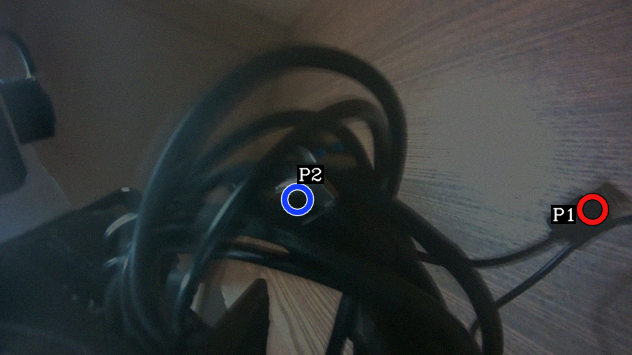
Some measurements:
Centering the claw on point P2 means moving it 0.00 meters to the left and 0.03 meters up.
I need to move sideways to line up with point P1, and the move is 0.15 meters to the right.
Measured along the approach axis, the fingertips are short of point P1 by 0.07 meters.
